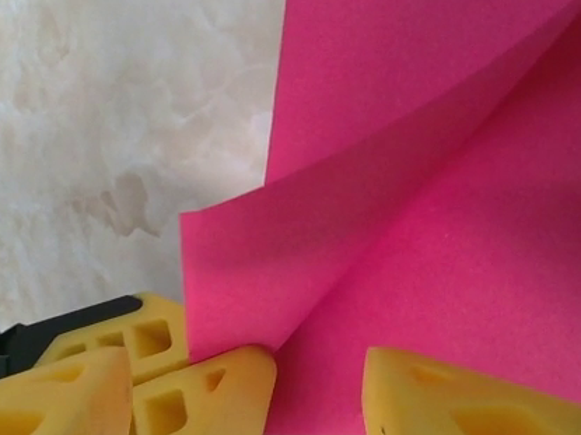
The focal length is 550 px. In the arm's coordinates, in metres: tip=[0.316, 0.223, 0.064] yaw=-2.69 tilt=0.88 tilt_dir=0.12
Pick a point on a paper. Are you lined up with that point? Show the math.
Paper: at (473, 202)
Where the gripper would land if lowered straight down: (417, 288)
Offset right in the picture ≈ 0.012 m
Offset up in the picture ≈ 0.023 m
Picture right, in the arm's axes = (cos(yaw), sin(yaw)) = (cos(-2.69), sin(-2.69)) = (-0.900, -0.436)
Picture up, in the arm's axes = (-sin(yaw), cos(yaw)) = (0.436, -0.900)
Move = offset right × picture right + offset up × picture up = 0.012 × (-0.900, -0.436) + 0.023 × (0.436, -0.900) = (-0.001, -0.026) m
New position = tip + move = (0.316, 0.223) + (-0.001, -0.026) = (0.315, 0.197) m
Distance to move = √((-0.001)² + (-0.026)²) = 0.026 m
Lined up (within 0.02 m)? 0.026 ≥ 0.02, so no
